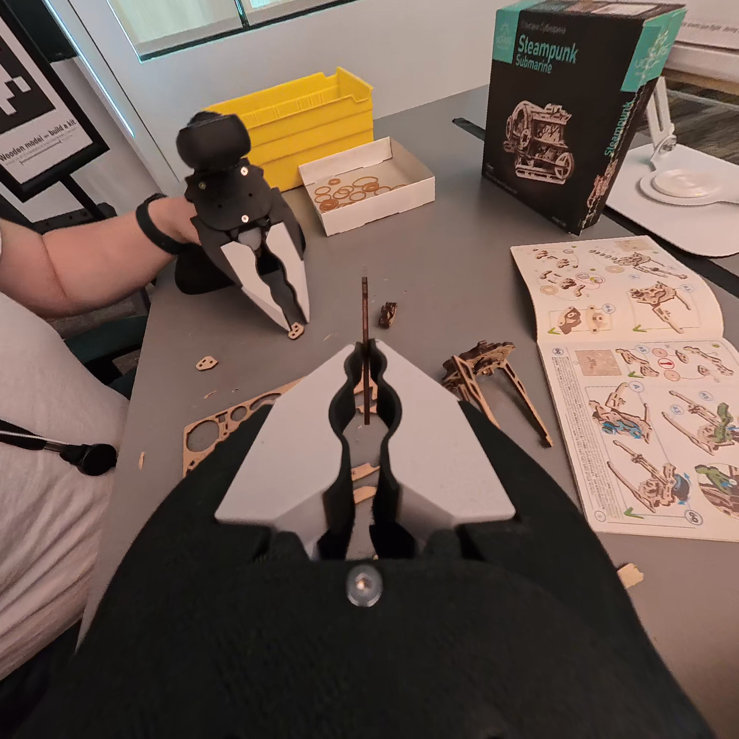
How far away does the spot at pixel (394, 229) sit from the point where this was shot? Reply in plain English.
The spot at pixel (394, 229) has a depth from the camera of 43.1 centimetres.
Pick the nearer of the open instruction booklet near (639, 380) and the spot at pixel (26, 343). Reply in plain English.
Comparing the open instruction booklet near (639, 380) and the spot at pixel (26, 343), the smaller distance from the camera belongs to the open instruction booklet near (639, 380).
distance from camera to the spot at pixel (195, 6)? Reply in plain English.
The estimated depth of the spot at pixel (195, 6) from the camera is 190.6 centimetres.
I'd like to know how much farther the spot at pixel (401, 158) is than the partly built model near (484, 368) from where the camera is. Reply in plain English.
The additional distance from the camera to the spot at pixel (401, 158), beyond the partly built model near (484, 368), is 28.7 centimetres.
